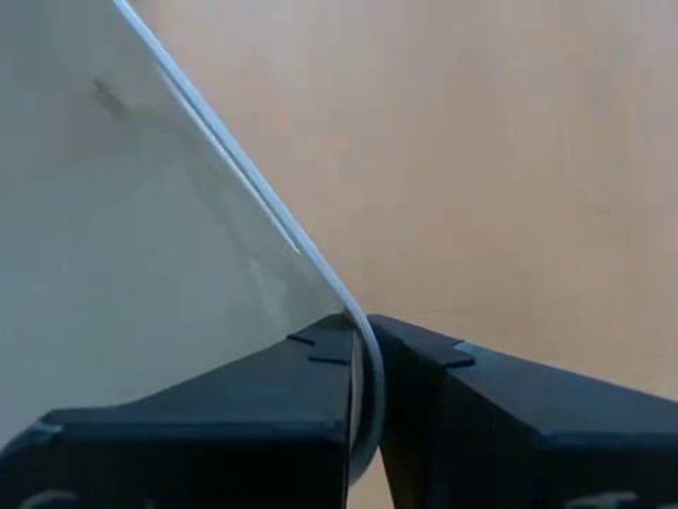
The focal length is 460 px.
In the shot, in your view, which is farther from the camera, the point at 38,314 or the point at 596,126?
the point at 596,126

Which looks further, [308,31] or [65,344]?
[308,31]

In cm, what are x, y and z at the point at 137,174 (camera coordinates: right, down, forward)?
(-8.1, -3.2, 18.0)

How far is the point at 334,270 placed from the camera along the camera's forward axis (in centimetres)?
18.3

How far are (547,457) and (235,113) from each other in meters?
0.180

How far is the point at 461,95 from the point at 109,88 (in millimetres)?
146

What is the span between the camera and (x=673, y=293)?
0.187m

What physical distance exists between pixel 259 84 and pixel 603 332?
173 millimetres

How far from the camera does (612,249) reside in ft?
0.619

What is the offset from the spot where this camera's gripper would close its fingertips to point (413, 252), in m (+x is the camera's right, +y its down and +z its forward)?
(0.024, -0.021, 0.076)

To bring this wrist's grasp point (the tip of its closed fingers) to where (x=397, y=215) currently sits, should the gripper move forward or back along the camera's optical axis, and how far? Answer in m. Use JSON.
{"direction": "forward", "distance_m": 0.077}

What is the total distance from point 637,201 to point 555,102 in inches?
2.08

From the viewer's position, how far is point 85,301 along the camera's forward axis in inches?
6.77

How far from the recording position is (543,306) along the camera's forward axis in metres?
0.185

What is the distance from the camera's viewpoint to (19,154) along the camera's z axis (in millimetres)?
177

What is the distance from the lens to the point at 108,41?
0.617ft

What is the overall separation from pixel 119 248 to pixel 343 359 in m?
0.142

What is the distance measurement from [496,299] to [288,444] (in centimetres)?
16.4

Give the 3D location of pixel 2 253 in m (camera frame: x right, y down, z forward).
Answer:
(-0.132, 0.000, 0.172)

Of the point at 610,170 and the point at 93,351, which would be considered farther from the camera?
the point at 610,170

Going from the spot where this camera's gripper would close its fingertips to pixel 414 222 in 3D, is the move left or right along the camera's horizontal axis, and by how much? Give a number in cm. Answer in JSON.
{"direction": "right", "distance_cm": 2.5}

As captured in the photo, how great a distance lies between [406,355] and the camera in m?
0.077

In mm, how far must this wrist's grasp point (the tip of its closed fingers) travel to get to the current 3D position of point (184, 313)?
91

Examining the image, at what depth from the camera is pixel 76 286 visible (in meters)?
0.172

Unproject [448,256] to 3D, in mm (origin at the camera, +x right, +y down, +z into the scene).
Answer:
(44, 1, 186)
